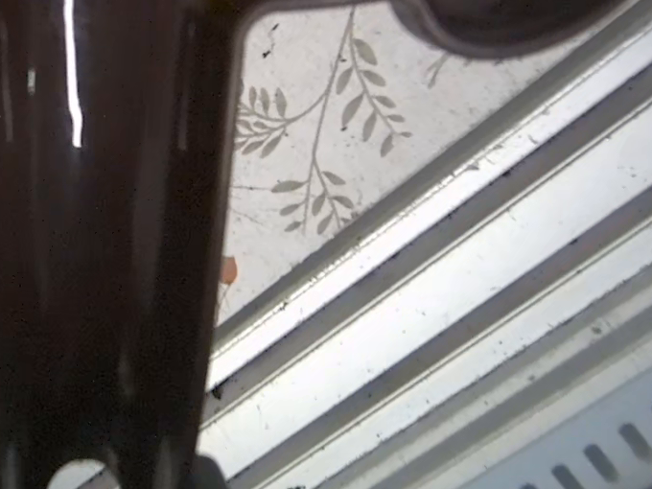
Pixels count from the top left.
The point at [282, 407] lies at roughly 0.218 meters from the camera.
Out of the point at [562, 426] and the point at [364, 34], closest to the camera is the point at [364, 34].
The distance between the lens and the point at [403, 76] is 0.181 meters.
